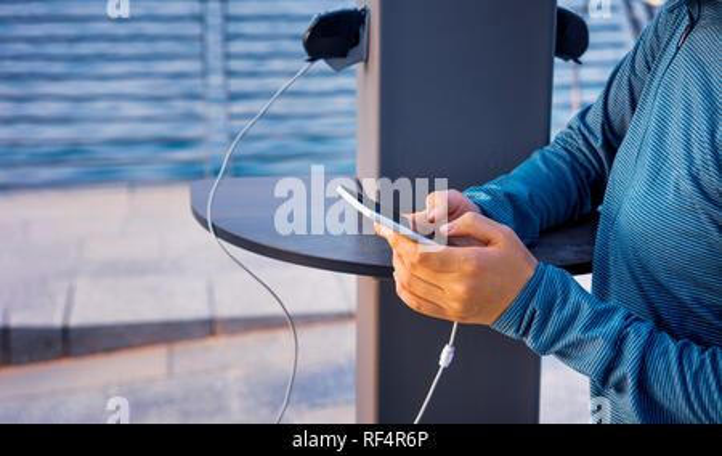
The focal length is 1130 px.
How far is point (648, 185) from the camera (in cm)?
114.0
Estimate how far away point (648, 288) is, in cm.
114.2
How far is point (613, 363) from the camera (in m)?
1.08
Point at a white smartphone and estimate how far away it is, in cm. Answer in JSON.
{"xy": [381, 217], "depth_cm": 107.8}
